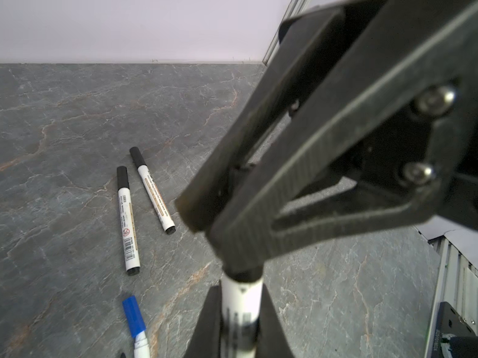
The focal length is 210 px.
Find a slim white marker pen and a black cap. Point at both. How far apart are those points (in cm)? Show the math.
Slim white marker pen: pixel (153, 193), depth ≈ 28.3 cm
Black cap: pixel (121, 171), depth ≈ 28.5 cm
Gap across the image ≈ 5.4 cm
Depth gap = 28.5 − 28.3 = 0.2 cm
Distance = √(gap across the image² + depth gap²) = √(5.4² + 0.2²) = 5.4 cm
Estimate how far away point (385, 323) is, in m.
0.334
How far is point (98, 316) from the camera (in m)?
0.206
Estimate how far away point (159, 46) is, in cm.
46.3
